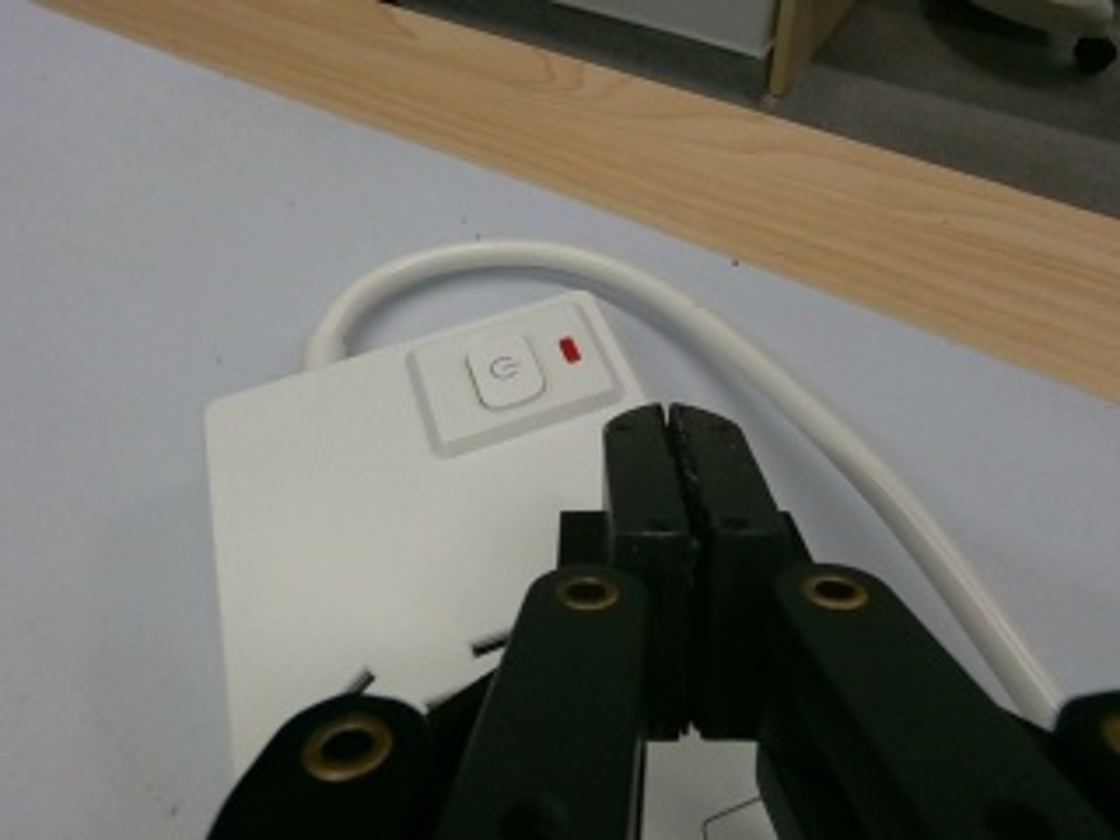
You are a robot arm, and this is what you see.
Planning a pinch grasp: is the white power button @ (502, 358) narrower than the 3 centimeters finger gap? Yes.
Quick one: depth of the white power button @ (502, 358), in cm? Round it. Around 15 centimeters.
